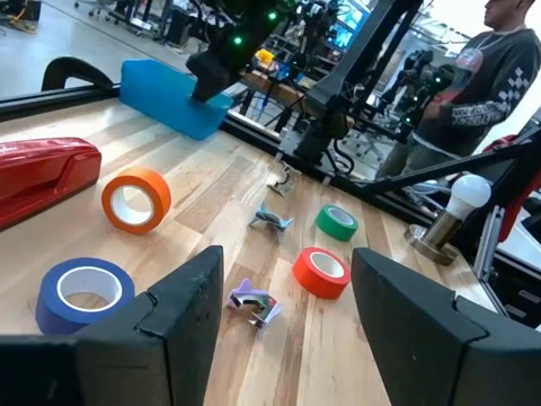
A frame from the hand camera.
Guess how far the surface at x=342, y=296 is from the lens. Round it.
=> The camera is 43 cm from the surface at x=342, y=296.
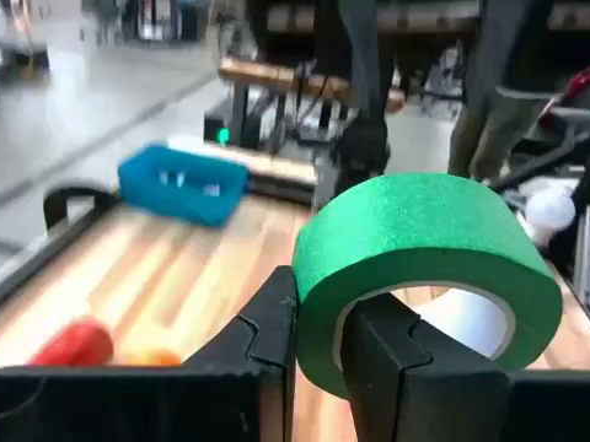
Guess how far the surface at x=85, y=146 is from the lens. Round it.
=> The camera is 282 cm from the surface at x=85, y=146.
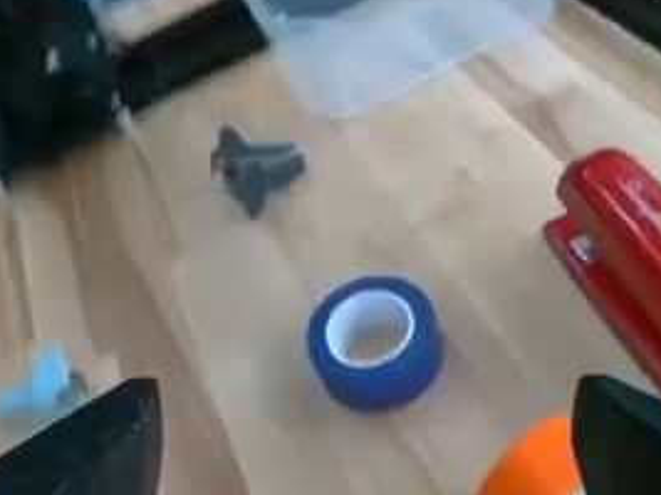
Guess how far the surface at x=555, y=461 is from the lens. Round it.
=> The camera is 27 cm from the surface at x=555, y=461.
